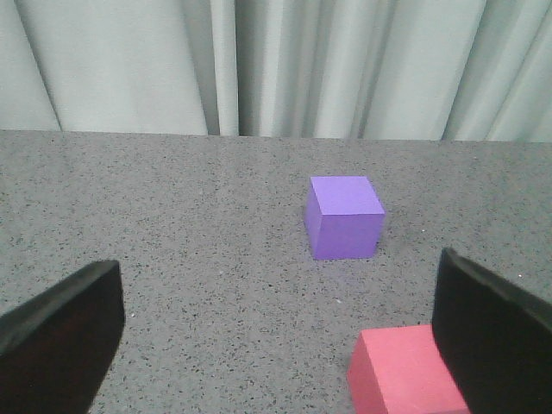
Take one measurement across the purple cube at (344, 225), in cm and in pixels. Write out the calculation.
Physical size ≈ 8.2 cm
Opposite edges: (343, 176), (346, 257)
Apparent size = √((346 - 343)² + (257 - 176)²) = 81 px
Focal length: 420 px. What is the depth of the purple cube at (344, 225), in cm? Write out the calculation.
Depth = focal length · physical size / apparent size = 420 · 8.2 / 81 = 42.5 cm
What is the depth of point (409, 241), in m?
0.45
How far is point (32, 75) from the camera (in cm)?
52.8
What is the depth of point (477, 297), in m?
0.08
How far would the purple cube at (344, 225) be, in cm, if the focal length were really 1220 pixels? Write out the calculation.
Depth = focal length · physical size / apparent size = 1220 · 8.2 / 81 = 123.5 cm
